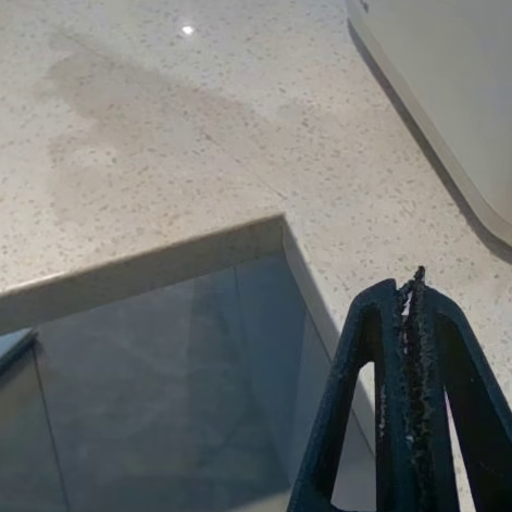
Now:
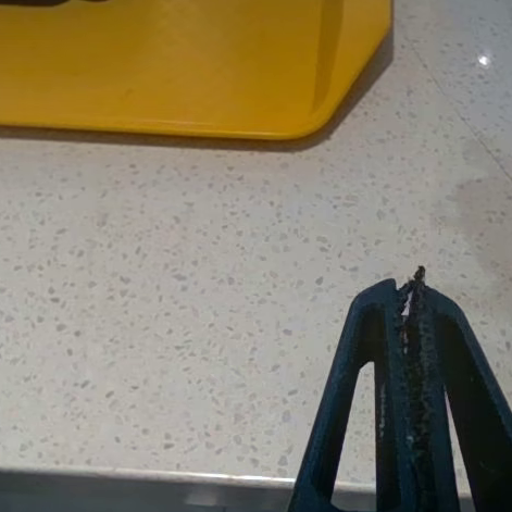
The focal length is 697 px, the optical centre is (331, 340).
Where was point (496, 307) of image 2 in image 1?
[99, 139]
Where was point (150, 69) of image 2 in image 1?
out of view
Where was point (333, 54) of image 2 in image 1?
out of view
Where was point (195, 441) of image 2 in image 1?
out of view
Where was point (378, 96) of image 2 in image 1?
out of view
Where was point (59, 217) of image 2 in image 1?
out of view
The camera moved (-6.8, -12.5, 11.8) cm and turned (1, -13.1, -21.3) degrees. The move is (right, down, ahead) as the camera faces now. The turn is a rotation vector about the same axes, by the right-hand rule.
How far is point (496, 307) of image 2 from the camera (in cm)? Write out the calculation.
Same point in image 1: (99, 139)
Lens distortion: small
With the camera's turn undone = (99, 139) rotated by (-1, 13.1, 21.3) degrees = (345, 120)
Shift in y = 120 − 307 = -187 px
Pixels from centre = 120 − 340 = -220 px
Depth = (focal length × move down − pixels from centre × move ahead) ÷ shift = (697 × (-12.5) − (-220) × 11.8) ÷ (-187) = (-8712.5 − (-2596)) ÷ (-187) = -6116.5 ÷ (-187) = 32.7 cm
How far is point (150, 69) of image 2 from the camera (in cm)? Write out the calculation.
Same point in image 1: out of view, so can't triangulate
Depth ≈ 38.6 cm
